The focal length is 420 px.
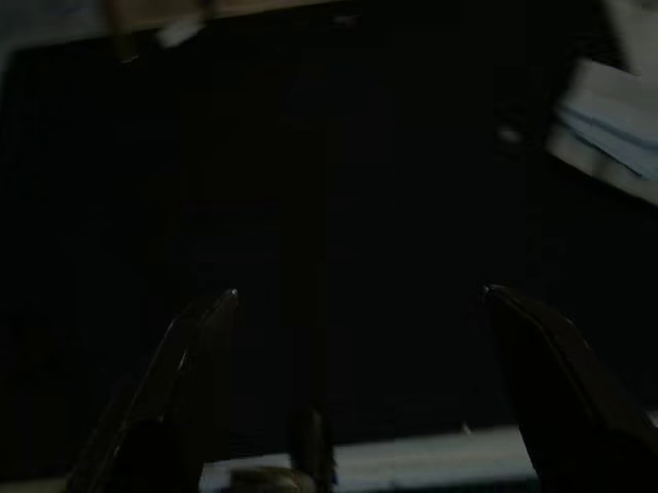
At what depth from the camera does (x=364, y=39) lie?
897 mm

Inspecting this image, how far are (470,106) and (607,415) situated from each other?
2.836ft

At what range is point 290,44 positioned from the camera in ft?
2.976

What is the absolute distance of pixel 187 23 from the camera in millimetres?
946

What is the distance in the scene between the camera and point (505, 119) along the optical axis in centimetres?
82.6

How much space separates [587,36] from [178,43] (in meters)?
0.887

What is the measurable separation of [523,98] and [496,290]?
868 millimetres

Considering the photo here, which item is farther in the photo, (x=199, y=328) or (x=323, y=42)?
(x=323, y=42)

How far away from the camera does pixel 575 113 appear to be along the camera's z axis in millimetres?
816

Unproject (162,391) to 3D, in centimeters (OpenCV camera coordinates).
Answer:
(-2.8, 2.5, 6.9)

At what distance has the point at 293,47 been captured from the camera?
0.904m

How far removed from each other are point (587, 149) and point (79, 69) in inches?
42.92

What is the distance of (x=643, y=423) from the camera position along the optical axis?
0.063 m

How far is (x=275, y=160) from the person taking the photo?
2.712 ft

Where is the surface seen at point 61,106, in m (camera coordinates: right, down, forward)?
(-0.588, -0.296, 0.905)

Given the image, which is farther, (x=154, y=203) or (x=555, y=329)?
(x=154, y=203)
